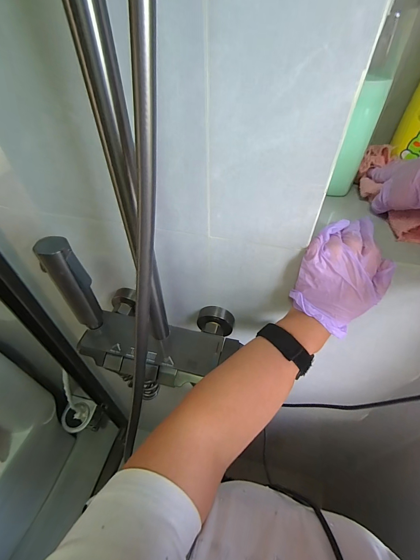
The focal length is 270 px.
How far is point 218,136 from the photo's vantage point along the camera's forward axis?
0.788 ft

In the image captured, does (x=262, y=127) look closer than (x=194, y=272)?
Yes

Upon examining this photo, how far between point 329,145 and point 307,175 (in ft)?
0.094

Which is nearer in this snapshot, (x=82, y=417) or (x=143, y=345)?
(x=143, y=345)

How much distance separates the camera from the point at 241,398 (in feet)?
0.872

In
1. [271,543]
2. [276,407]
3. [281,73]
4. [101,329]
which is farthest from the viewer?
[101,329]

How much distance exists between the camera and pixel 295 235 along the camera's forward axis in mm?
294

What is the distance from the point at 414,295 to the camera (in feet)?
1.031

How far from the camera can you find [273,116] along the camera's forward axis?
21.9 centimetres

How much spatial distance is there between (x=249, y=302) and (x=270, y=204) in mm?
168

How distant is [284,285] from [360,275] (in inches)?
3.65

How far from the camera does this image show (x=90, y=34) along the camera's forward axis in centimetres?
15.7

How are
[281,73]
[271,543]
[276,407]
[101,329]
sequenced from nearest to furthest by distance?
[281,73], [271,543], [276,407], [101,329]

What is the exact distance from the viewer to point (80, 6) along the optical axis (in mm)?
149

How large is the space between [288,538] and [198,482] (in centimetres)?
9.3

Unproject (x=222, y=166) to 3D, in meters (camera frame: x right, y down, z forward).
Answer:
(0.012, -0.109, 0.260)

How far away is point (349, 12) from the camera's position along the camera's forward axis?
0.556ft

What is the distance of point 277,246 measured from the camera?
0.312 metres

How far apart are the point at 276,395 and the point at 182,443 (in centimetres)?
11.1

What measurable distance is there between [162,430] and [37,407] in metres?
0.940

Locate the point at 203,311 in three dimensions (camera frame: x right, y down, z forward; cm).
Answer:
(-1.1, 5.1, 43.3)

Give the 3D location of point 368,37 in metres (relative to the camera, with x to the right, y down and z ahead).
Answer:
(0.104, -0.158, 0.175)

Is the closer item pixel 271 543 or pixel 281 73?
pixel 281 73
